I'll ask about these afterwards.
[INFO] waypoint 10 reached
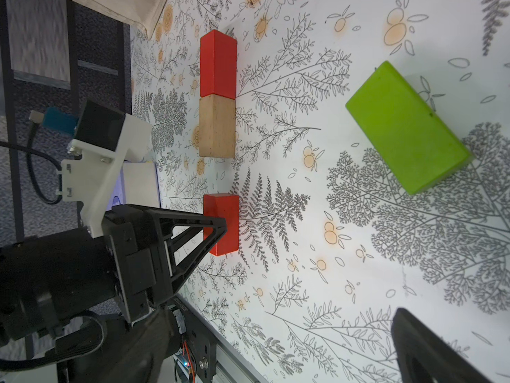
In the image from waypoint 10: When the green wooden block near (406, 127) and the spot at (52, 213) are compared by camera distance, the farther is the spot at (52, 213).
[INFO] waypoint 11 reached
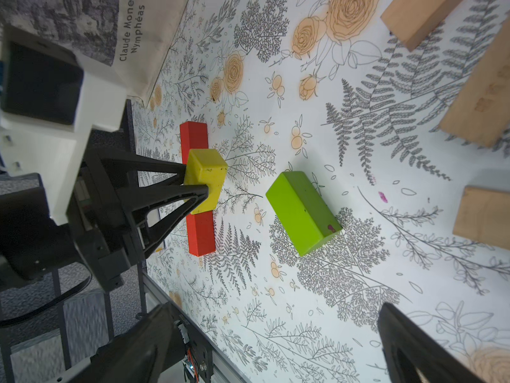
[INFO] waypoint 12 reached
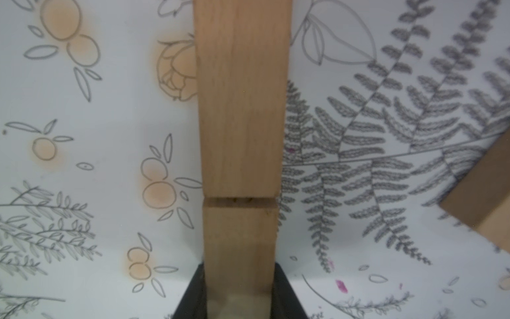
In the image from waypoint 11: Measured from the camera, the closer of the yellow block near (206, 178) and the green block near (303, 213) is the green block.
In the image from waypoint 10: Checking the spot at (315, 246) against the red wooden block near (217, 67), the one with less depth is the spot at (315, 246).
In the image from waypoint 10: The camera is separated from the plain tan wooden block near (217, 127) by 24.9 centimeters.
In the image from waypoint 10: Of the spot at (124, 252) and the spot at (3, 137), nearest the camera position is the spot at (124, 252).
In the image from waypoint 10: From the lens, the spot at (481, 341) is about 11.1 centimeters away.
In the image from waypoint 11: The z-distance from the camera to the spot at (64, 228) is 15.8 centimeters.
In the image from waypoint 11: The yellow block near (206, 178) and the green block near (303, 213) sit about 10.1 centimeters from each other.
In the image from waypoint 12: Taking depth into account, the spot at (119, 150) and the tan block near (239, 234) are 5.2 centimeters apart.
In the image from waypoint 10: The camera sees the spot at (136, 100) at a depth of 52.0 centimeters.
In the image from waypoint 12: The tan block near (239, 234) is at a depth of 7.5 centimeters.
